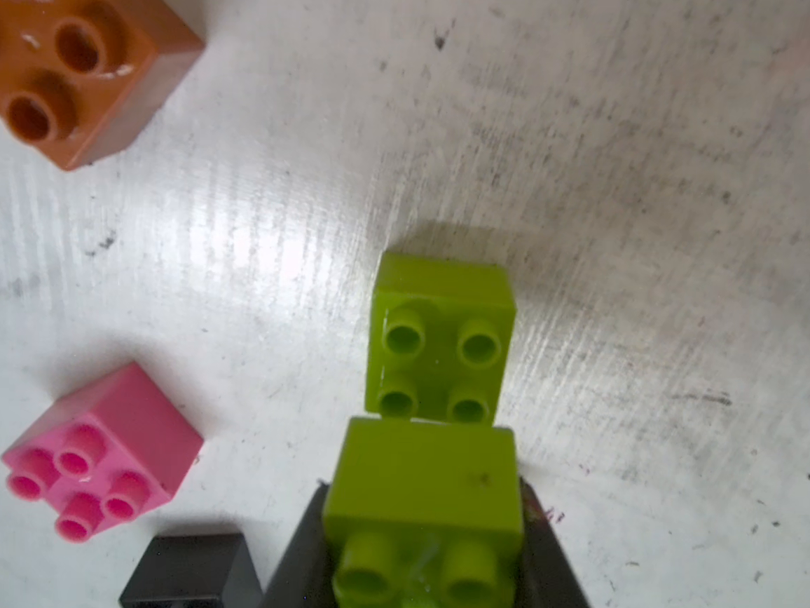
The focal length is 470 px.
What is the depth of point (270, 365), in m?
0.129
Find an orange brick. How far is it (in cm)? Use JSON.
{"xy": [45, 25], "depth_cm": 8.3}
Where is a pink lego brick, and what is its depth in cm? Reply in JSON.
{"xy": [106, 452], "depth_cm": 11.8}
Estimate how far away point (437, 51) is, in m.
0.102
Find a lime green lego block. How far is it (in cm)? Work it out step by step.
Pixel: (424, 522)
Opposite edges: (324, 526), (519, 551)
Size in the image = √((519 - 324)² + (551 - 526)²) = 197 px
True size ≈ 3.2 cm
Distance = focal length · true size / size in the image = 470 · 3.2 / 197 = 7.6 cm
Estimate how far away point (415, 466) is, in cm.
8.4
